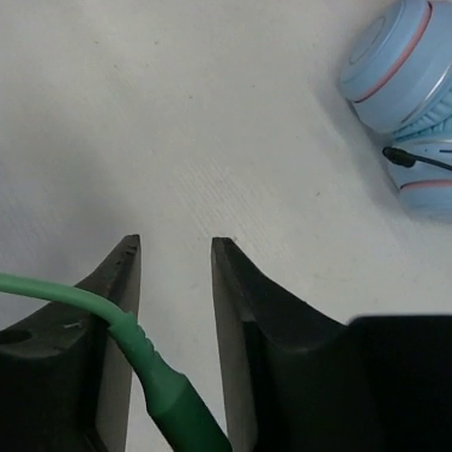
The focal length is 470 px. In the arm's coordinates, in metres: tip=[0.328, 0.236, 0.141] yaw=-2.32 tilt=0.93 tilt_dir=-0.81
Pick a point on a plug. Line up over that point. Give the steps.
Plug: at (176, 407)
Spot straight below the gripper: (160, 226)
Error right in the image: about -0.004 m
Error up in the image: about -0.030 m
Image right, in the arm's axes = (cos(yaw), sin(yaw)) = (cos(-2.32), sin(-2.32)) = (-0.681, -0.732)
Image up, in the arm's axes = (-sin(yaw), cos(yaw)) = (0.732, -0.681)
Move = error right * image right + error up * image up = -0.004 * (-0.681, -0.732) + (-0.030) * (0.732, -0.681) = (-0.019, 0.023) m
New position = tip + move = (0.328, 0.236) + (-0.019, 0.023) = (0.309, 0.259) m
Length of the move = sqrt((-0.019)^2 + 0.023^2) = 0.030 m
Already lined up (within 0.02 m)? 0.030 >= 0.02, so no
